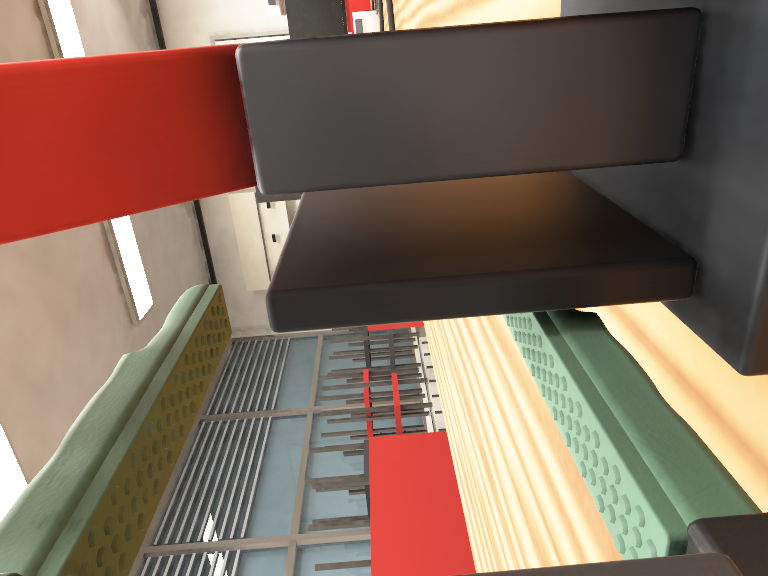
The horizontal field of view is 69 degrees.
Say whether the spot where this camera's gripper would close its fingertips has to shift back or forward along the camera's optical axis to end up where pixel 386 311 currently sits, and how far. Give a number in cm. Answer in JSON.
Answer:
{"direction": "back", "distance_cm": 5.0}

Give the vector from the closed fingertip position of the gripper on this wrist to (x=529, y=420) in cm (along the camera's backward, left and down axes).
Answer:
(-22.9, -10.9, 9.1)

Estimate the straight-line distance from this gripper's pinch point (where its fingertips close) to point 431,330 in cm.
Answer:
104.6

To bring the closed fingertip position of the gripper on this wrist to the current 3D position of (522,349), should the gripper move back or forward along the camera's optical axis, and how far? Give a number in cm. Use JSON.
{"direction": "back", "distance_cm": 2.6}

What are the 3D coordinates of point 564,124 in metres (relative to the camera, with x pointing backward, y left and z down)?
(-0.115, -0.037, -0.033)

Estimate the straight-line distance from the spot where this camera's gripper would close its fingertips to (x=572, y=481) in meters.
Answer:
0.208

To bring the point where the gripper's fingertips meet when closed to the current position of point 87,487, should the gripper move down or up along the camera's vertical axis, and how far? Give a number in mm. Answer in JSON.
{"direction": "down", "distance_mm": 30}

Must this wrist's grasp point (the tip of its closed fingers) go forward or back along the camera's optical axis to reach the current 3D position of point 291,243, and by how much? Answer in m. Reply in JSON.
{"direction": "back", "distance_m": 0.025}

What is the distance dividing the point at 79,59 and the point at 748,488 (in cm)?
18.9

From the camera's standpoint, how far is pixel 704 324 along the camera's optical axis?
11.7 centimetres

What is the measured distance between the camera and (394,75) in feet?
0.361

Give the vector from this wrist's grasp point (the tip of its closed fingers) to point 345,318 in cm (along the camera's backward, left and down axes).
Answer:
(5.0, 0.2, 0.4)

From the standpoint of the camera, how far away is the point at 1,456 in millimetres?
3322

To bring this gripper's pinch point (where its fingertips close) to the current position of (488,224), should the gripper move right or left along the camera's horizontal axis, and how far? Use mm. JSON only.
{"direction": "right", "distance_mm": 33}

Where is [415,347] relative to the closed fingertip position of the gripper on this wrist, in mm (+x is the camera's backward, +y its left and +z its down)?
(-4912, -291, 535)

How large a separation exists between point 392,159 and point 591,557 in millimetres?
260

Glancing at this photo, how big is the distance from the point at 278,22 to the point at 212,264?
315.6 centimetres

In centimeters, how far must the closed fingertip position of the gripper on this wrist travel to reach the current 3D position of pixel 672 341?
10.6

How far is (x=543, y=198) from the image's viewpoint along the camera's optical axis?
6.37 inches

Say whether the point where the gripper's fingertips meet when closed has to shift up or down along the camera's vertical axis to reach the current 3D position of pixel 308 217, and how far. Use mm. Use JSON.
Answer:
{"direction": "up", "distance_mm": 23}
